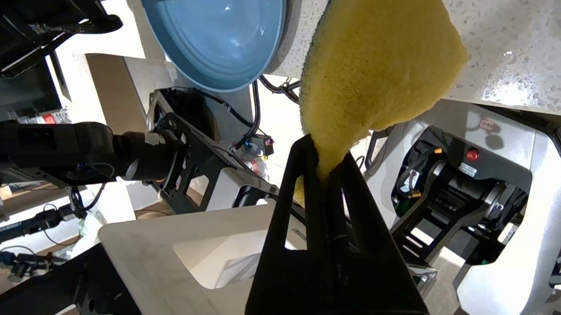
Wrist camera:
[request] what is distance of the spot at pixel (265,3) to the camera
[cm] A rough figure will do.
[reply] 32
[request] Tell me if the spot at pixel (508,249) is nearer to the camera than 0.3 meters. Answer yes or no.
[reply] no
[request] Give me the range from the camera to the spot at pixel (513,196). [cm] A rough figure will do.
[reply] 87
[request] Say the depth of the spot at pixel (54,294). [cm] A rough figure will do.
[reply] 26
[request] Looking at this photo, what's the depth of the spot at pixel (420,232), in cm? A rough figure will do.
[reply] 90
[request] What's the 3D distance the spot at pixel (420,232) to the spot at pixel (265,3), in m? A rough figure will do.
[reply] 0.78
